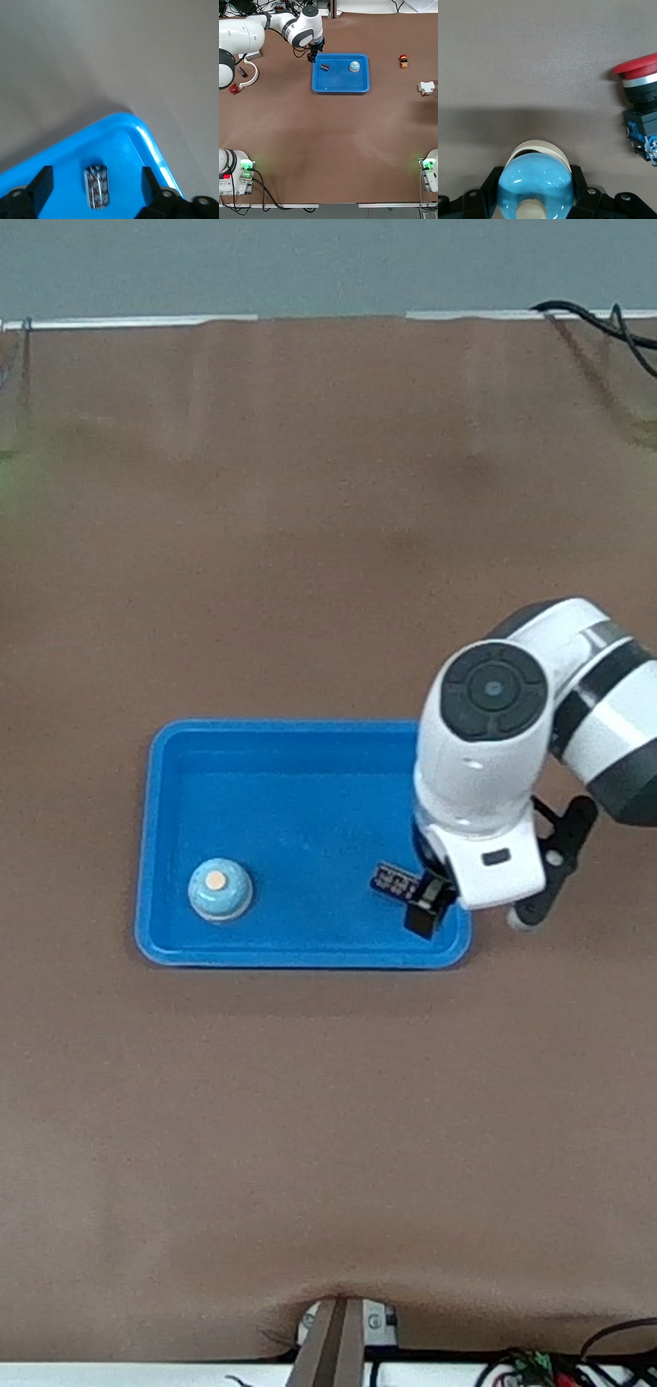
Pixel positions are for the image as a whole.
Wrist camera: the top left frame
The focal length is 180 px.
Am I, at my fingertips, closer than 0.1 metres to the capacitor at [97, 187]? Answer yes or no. yes
